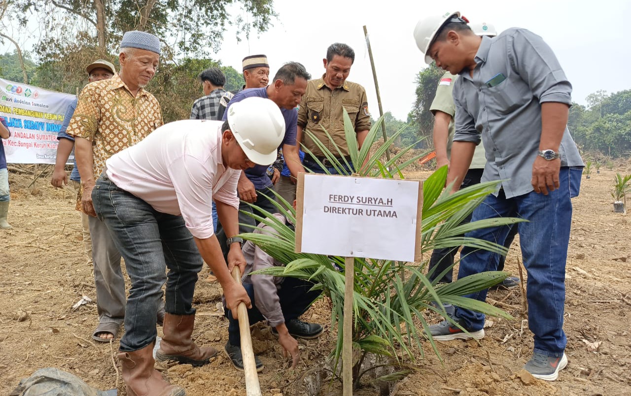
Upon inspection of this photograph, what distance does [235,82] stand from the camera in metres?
49.9

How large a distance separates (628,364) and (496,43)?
1.93m

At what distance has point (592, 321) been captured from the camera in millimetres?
3027

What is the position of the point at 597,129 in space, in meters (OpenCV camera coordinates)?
(23.01, -5.57, 35.66)

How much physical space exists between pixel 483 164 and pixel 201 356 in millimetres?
2244

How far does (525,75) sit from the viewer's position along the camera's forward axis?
2.16m

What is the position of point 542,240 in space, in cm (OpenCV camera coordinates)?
(112, 21, 217)

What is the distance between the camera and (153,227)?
2.16 meters

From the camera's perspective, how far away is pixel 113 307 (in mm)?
2900

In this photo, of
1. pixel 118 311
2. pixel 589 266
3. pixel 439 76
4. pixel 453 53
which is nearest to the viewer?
pixel 453 53

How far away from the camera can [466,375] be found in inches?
85.5

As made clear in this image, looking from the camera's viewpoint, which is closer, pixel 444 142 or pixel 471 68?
pixel 471 68

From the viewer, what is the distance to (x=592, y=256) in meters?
4.79

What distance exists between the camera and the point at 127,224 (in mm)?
2088

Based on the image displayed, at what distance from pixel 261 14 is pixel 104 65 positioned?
10.7 m

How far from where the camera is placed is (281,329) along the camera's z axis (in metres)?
2.37

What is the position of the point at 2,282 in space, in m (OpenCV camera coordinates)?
(-2.77, 0.75, 3.87)

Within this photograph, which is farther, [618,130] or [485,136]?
[618,130]

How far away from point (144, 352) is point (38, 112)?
7.26 m

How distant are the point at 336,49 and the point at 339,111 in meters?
0.49

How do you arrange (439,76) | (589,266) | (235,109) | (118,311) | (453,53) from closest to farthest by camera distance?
(235,109) → (453,53) → (118,311) → (589,266) → (439,76)

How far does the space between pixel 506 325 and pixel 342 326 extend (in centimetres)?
169

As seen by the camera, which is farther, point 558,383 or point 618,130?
point 618,130
